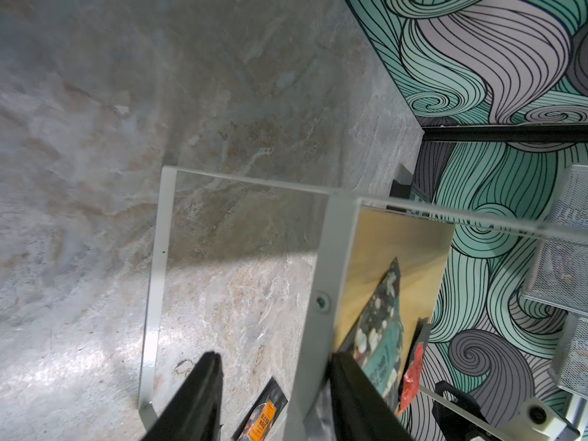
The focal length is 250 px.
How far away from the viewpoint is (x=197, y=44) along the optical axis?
190mm

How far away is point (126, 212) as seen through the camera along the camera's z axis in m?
0.171

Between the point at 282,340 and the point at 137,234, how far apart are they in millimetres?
262

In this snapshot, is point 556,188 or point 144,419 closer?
point 144,419

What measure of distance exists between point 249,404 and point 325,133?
367 mm

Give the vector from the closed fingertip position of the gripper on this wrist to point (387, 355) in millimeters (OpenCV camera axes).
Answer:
(55, 12, 35)

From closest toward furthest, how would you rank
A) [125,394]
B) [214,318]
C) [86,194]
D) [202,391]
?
[202,391] → [86,194] → [125,394] → [214,318]

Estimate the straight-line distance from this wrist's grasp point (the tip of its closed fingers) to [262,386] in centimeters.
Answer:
31.1

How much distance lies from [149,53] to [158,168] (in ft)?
0.241

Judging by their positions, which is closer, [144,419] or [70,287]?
[70,287]

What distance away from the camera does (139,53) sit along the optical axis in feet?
0.526

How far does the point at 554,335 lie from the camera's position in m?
0.611

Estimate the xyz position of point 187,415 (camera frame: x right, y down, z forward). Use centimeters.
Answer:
(-2.8, 4.8, 6.2)

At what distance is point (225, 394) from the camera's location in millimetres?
292

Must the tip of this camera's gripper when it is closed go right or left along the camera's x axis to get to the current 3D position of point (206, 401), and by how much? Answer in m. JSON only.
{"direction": "left", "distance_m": 0.019}

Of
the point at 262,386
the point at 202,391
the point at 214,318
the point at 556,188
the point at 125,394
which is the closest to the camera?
the point at 202,391

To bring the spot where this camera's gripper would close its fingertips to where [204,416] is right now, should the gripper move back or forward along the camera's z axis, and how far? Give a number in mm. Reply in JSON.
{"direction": "back", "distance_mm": 23}

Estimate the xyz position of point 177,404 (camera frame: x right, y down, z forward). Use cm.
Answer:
(-3.2, 4.8, 6.5)

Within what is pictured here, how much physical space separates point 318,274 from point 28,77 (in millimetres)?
179

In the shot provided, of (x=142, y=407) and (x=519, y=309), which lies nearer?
(x=142, y=407)

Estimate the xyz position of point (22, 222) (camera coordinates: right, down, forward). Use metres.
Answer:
(-0.156, 0.001, 0.130)

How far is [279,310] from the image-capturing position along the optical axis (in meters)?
0.346

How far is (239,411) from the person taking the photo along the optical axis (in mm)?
320

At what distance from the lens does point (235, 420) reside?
317 mm

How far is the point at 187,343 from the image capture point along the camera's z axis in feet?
0.772

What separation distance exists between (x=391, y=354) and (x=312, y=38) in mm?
311

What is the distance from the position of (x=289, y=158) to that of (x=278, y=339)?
240 millimetres
